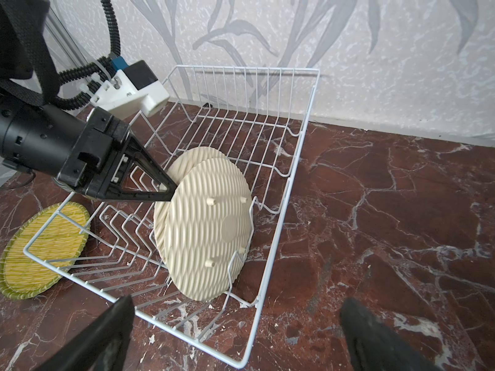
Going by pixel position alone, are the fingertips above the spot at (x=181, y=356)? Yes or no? Yes
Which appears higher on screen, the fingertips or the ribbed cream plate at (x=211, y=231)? The ribbed cream plate at (x=211, y=231)
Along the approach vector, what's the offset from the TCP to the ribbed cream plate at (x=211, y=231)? 14.6 centimeters
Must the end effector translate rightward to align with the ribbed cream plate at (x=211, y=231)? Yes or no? No
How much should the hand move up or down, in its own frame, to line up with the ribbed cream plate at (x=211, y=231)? Down: 7.3 centimeters
